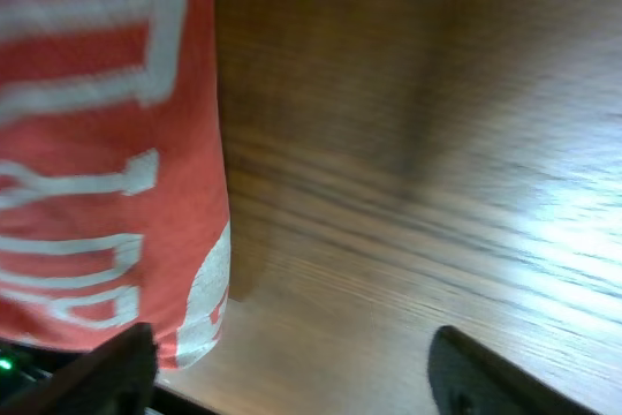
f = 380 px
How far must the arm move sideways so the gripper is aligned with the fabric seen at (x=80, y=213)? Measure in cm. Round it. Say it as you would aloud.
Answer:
left: six centimetres
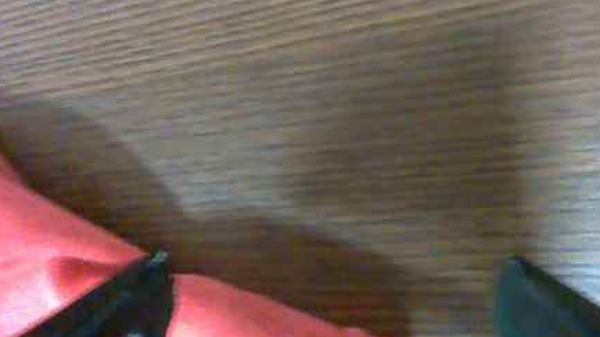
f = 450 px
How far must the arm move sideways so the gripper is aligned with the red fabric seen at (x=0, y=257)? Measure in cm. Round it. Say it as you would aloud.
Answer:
left: nine centimetres
